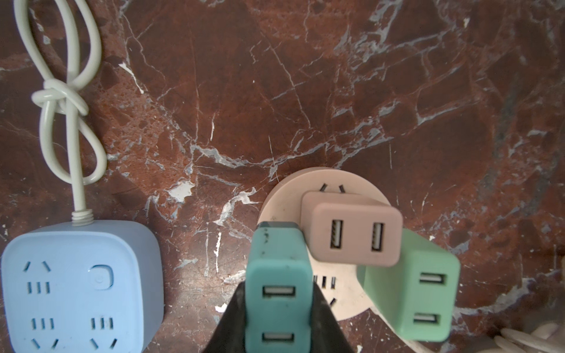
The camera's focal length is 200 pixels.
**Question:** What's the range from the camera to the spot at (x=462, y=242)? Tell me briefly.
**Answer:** Approximately 16.5 cm.

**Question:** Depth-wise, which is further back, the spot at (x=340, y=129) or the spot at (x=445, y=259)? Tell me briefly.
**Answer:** I think the spot at (x=340, y=129).

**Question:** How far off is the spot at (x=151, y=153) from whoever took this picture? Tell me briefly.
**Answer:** Roughly 16.0 cm from the viewpoint.

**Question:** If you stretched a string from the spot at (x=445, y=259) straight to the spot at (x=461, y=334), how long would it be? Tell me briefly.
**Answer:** It comes to 14.9 cm.

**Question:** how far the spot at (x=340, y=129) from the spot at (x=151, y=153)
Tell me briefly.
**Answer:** Straight line: 15.2 cm.

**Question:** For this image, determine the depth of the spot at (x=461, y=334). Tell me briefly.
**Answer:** The depth is 17.1 cm.

